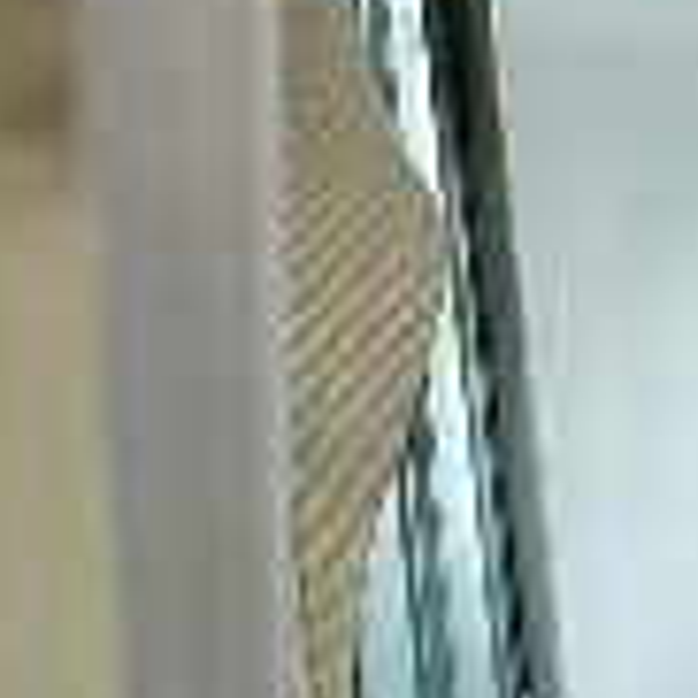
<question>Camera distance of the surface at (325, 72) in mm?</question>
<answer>346 mm.</answer>
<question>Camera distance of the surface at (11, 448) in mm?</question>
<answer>320 mm.</answer>
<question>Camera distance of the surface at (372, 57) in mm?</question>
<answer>382 mm.</answer>
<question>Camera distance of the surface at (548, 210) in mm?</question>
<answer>377 mm.</answer>
